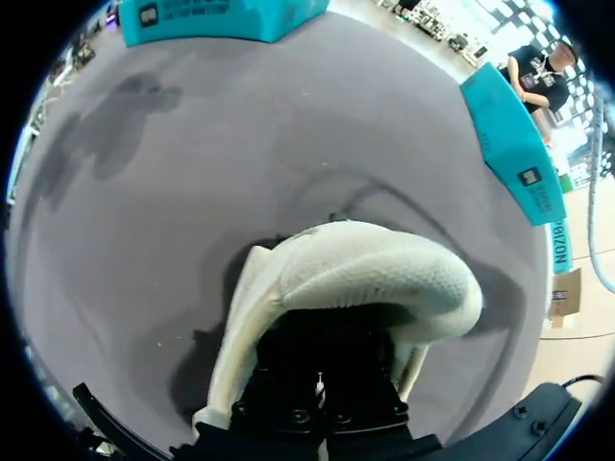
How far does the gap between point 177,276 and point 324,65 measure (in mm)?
279

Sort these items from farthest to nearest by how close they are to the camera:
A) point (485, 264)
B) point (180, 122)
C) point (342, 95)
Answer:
1. point (485, 264)
2. point (342, 95)
3. point (180, 122)

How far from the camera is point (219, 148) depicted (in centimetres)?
13.9

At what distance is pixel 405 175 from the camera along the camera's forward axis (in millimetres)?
189

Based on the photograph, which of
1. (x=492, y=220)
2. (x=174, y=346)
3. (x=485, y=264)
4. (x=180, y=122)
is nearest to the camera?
(x=174, y=346)

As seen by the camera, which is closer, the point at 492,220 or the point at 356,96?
the point at 356,96

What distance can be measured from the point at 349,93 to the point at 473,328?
33.2cm

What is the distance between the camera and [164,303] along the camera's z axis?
109 millimetres

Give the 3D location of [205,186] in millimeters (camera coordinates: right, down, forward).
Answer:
(-87, -37, 132)

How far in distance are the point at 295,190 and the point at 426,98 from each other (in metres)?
0.292

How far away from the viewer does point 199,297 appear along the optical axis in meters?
0.119

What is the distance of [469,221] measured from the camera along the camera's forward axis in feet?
0.701

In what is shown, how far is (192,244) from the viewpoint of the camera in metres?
0.123

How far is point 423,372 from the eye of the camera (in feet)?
0.517

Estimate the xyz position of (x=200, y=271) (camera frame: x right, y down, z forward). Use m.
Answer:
(-0.084, 0.024, 0.122)

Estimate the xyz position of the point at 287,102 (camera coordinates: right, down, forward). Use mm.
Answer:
(-32, -131, 165)

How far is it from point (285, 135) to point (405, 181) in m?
0.124

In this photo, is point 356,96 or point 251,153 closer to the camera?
point 251,153

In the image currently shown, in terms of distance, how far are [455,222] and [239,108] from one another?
0.262 meters

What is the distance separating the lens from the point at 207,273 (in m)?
0.123

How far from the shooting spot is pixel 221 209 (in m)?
0.133

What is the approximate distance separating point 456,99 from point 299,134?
1.373 ft

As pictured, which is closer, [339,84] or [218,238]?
[218,238]
